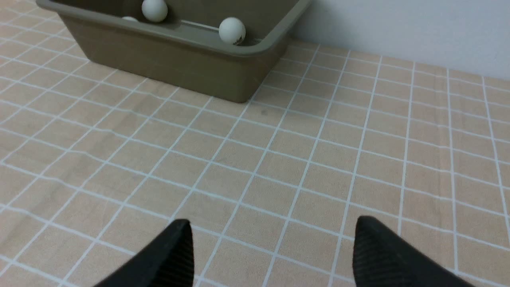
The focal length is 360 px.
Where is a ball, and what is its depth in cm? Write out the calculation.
Position in the image: (232, 30)
Opposite edges: (219, 29), (245, 32)
Apparent span = √((245 − 219)² + (32 − 29)²) = 26 px
Physical span ≈ 3.9 cm
Distance = focal length × physical span / apparent span = 360 × 3.9 / 26 = 54.0 cm
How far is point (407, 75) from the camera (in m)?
0.52
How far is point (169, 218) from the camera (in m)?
0.32
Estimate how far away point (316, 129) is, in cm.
42.2
